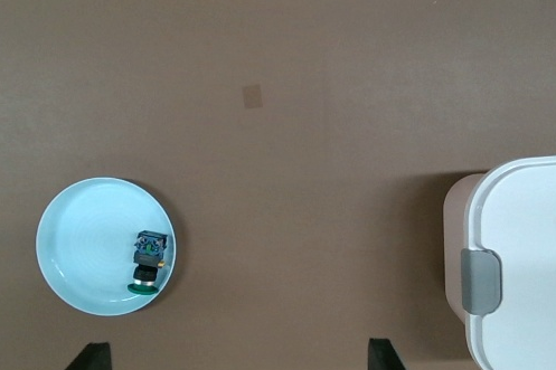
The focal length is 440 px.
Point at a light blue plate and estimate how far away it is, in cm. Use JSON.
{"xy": [91, 224], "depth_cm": 58.3}
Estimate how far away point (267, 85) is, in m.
0.568
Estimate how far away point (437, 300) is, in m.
0.587
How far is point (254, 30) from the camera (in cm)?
56.3
